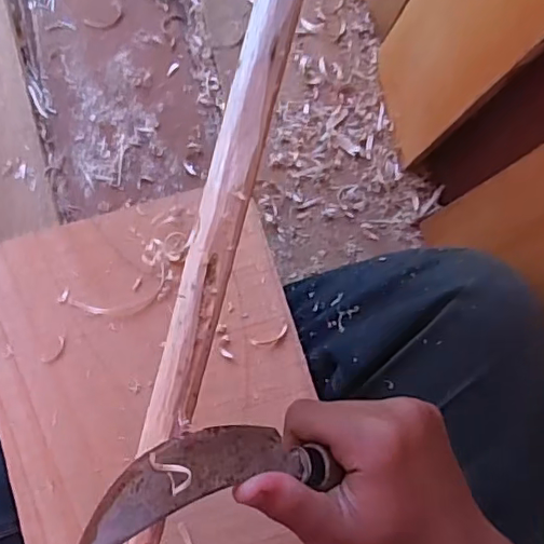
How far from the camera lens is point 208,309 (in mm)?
216

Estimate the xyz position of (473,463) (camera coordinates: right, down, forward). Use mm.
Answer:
(131, 127, 392)

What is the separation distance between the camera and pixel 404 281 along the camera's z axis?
0.416 m

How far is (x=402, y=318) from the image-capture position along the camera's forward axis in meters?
0.397

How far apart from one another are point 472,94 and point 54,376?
0.356 metres

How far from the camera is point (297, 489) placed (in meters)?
0.234

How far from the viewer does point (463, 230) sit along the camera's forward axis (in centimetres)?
52.2

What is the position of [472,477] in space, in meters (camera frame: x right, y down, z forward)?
(0.131, 0.137, 0.392)

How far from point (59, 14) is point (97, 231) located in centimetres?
31.5

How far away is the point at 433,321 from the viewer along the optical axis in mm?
394

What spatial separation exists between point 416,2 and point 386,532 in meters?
0.442

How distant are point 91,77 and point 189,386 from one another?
0.487 m

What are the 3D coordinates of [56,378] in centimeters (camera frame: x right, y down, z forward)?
(-14.2, 7.1, 38.2)

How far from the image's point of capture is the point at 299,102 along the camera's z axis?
2.049ft

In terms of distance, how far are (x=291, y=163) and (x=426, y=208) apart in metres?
0.139

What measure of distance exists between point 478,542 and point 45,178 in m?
0.498

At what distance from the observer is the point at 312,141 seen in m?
0.620

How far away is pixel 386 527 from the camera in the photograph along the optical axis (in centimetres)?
24.4
